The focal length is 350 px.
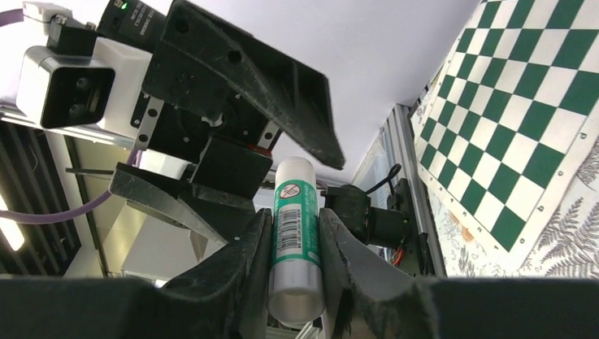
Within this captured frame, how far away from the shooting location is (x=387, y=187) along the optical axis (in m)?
0.714

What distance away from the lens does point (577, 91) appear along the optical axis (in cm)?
32.7

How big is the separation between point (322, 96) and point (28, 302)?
0.201 meters

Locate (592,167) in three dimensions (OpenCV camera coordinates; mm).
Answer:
(250, -2, 297)

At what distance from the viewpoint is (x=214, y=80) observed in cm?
22.0

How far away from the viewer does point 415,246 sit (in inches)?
21.11

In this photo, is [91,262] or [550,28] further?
[91,262]

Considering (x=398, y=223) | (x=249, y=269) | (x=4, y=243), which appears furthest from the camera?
(x=4, y=243)

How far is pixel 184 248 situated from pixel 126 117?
230.4 cm

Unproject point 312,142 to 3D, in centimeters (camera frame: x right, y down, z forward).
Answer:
(0.6, -1.3, 17.5)

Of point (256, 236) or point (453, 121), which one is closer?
point (256, 236)

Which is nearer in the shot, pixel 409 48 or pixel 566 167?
pixel 566 167

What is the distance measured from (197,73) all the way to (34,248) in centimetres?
423.9

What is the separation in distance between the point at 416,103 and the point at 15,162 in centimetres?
332.9

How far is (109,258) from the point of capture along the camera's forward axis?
4.228 metres

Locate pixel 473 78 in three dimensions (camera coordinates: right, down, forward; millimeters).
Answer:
(249, -130, 502)

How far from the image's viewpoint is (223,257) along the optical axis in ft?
0.295

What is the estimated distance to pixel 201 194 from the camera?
0.796 feet

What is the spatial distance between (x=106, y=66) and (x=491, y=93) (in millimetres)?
440

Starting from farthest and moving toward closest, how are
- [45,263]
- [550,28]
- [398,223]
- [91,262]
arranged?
[91,262]
[45,263]
[398,223]
[550,28]

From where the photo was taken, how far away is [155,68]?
0.681 ft

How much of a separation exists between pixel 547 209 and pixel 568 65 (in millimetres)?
145

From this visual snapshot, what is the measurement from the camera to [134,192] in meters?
0.230
